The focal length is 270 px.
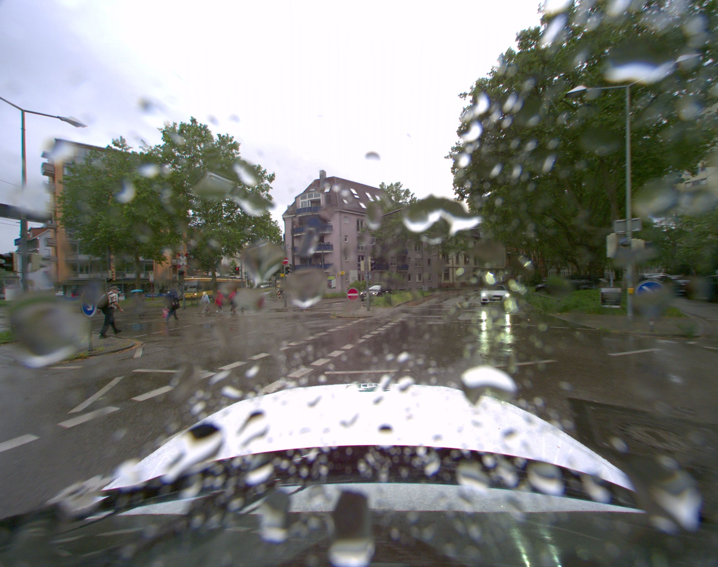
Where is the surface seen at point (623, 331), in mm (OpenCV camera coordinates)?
(7702, 1442, 7972)

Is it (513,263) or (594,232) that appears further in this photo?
(513,263)

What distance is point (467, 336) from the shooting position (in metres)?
7.60

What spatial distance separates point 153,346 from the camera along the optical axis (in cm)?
718

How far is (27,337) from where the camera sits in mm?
9433

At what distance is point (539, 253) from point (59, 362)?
6449 centimetres

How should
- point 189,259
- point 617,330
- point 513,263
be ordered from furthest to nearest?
point 513,263 → point 189,259 → point 617,330

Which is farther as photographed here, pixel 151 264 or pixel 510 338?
pixel 151 264

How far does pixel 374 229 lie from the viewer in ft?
140

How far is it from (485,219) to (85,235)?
44580 millimetres

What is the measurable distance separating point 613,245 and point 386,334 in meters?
9.37

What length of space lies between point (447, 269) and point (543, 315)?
43341 mm

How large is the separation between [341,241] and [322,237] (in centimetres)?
407

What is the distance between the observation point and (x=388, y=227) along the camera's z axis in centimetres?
3804

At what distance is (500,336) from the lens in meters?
7.73

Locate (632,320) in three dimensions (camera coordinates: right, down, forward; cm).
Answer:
(788, 112, 787)

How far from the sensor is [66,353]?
22.3ft

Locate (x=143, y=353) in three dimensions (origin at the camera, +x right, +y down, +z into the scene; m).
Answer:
(-5.26, 1.68, 6.41)

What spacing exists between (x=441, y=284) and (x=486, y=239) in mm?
26259

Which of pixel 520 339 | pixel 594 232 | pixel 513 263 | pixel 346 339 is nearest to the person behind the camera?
pixel 520 339

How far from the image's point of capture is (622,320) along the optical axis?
8042 mm

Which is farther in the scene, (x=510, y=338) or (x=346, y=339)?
(x=346, y=339)

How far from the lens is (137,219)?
18731mm
